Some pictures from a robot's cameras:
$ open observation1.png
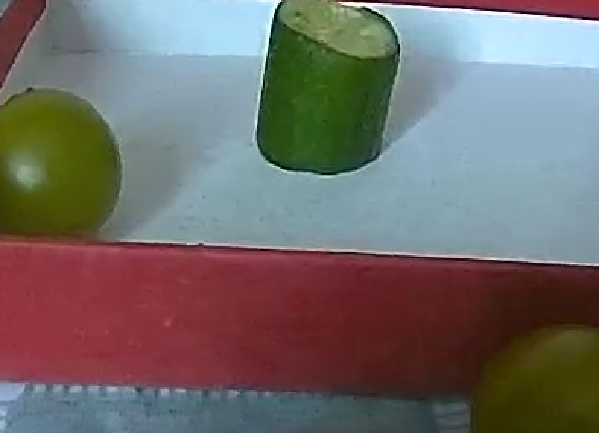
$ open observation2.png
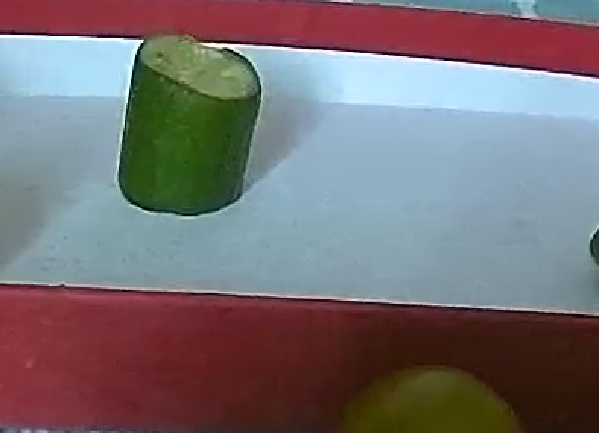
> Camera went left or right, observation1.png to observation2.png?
right
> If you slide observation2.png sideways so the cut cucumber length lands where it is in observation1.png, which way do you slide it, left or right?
right
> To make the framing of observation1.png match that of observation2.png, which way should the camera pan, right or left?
right
